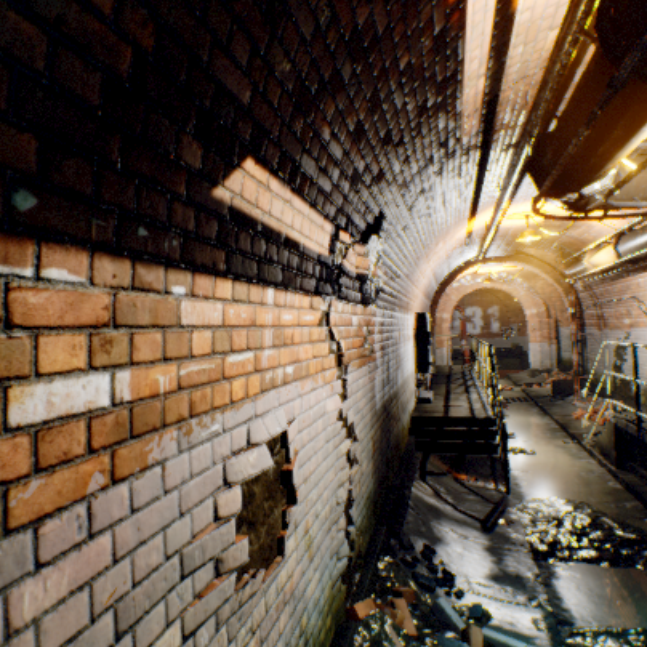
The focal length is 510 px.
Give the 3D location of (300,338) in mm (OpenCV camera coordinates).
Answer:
(-142, 79, 2709)

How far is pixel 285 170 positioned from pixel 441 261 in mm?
11173

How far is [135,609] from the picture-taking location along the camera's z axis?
1.22 meters

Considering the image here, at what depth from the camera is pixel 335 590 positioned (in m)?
3.35

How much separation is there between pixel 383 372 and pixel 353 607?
3072 mm

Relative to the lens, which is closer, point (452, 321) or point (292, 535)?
point (292, 535)

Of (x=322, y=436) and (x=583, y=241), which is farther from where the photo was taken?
(x=583, y=241)

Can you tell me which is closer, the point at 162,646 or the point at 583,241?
the point at 162,646

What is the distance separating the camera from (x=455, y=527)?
6355mm

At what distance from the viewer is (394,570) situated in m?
4.41

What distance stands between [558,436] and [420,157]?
9.69 m

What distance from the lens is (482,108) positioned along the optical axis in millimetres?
4951

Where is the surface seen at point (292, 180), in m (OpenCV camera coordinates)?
(-0.16, -0.65, 2.32)

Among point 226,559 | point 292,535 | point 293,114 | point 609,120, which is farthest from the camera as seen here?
point 609,120

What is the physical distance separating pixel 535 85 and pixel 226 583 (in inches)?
201

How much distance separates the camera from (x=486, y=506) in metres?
7.31

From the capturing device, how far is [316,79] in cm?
220

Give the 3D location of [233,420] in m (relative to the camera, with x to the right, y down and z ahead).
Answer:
(-0.34, 0.35, 1.84)

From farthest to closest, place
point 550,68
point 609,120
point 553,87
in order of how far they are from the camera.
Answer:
point 550,68 → point 553,87 → point 609,120

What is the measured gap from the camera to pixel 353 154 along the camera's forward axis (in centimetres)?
312

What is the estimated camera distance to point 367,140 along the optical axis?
3.25 meters

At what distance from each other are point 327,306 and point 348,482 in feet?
4.37

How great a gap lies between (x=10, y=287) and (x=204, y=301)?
78cm
